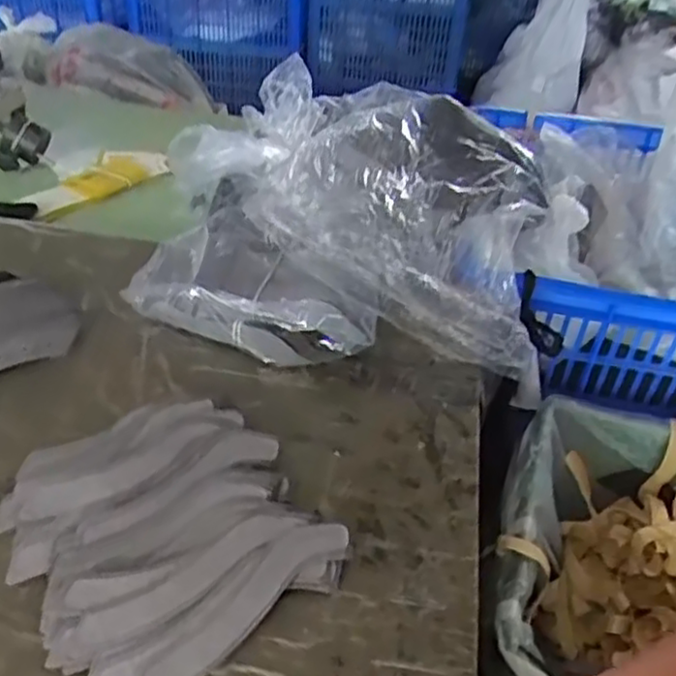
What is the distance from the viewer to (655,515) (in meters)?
0.717

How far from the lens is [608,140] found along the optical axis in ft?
3.071

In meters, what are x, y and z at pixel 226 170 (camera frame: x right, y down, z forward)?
(-0.126, -0.189, 0.804)

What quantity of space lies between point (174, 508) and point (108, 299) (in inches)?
10.98

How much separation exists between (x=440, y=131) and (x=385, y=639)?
0.552m

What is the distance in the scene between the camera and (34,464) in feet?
1.709

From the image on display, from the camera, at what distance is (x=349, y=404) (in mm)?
587

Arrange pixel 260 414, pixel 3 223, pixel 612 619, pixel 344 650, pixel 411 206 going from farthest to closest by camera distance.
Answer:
pixel 3 223
pixel 612 619
pixel 411 206
pixel 260 414
pixel 344 650

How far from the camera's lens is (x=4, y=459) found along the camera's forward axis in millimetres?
547

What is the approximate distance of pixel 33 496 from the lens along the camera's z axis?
1.533 feet

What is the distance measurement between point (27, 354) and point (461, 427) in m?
0.370

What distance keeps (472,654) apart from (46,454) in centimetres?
33.0

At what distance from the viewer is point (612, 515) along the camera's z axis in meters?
0.763

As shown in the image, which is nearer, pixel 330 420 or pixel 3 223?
pixel 330 420

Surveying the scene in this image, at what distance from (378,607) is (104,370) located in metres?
0.318

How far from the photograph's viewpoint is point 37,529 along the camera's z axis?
17.94 inches

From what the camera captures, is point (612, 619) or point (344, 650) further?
point (612, 619)

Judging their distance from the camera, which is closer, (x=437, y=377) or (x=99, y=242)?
(x=437, y=377)

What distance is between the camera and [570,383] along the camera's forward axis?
2.587 ft

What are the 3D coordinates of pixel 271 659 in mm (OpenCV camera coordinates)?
(-39, 191, 423)

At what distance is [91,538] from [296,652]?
0.492 feet

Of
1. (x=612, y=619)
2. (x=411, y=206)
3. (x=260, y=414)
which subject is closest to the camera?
(x=260, y=414)

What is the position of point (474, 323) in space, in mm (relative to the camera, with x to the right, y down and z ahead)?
(116, -12, 609)
